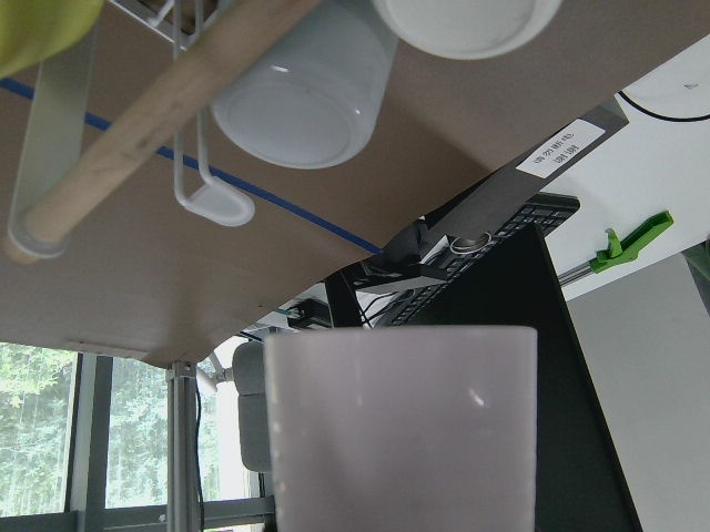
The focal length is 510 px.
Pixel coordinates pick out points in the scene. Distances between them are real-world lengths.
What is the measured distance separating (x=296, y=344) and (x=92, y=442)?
2.095 meters

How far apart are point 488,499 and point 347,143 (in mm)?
120

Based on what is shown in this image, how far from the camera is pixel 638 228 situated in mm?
864

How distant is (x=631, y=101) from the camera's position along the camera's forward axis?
1.823 ft

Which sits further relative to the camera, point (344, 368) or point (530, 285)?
point (530, 285)

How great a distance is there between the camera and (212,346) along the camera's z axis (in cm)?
73.1

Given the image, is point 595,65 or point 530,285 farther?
point 530,285

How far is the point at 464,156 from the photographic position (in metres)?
0.456

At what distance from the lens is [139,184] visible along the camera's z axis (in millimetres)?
416

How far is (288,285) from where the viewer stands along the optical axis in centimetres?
61.0

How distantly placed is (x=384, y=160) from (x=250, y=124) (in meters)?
0.278

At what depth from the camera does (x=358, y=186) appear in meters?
0.469

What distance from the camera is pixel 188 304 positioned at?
60.8cm

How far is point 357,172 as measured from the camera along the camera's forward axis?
1.476ft

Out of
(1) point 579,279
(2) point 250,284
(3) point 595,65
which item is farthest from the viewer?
(1) point 579,279

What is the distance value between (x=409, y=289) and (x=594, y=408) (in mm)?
478

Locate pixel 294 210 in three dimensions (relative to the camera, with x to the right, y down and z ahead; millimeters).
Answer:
(-58, -51, 483)

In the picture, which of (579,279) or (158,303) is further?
(579,279)

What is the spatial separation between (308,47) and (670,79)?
566mm

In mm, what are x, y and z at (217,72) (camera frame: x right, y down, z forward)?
(-36, -49, 132)

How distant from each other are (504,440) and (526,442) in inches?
0.42

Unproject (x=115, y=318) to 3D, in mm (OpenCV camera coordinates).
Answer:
(-285, 64, 607)

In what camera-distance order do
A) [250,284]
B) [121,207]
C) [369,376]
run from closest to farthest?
1. [369,376]
2. [121,207]
3. [250,284]
